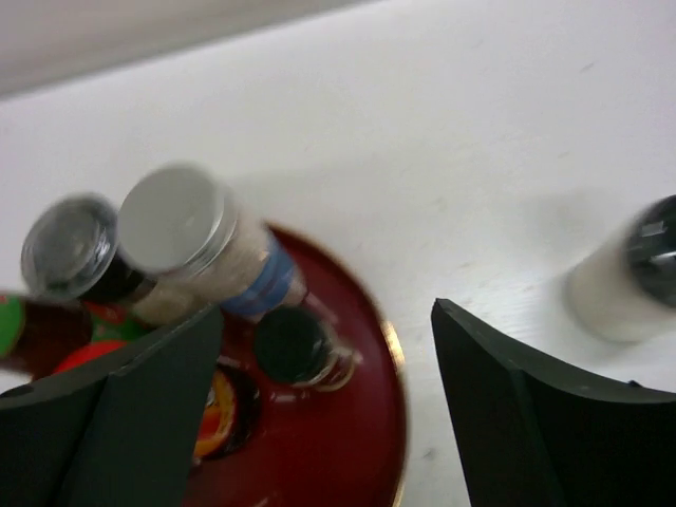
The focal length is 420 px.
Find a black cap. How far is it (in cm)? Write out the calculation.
Location: (292, 348)
Opposite edges: (253, 343), (329, 348)
Apparent size = sqrt((329 - 253)^2 + (348 - 343)^2) = 76 px
Physical size: about 4.0 cm
Distance = focal length * physical size / apparent size = 420 * 4.0 / 76 = 22.1 cm
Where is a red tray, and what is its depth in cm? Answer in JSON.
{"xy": [322, 449], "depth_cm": 29.3}
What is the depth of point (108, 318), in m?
0.284
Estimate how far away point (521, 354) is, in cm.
9.2
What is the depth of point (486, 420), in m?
0.096
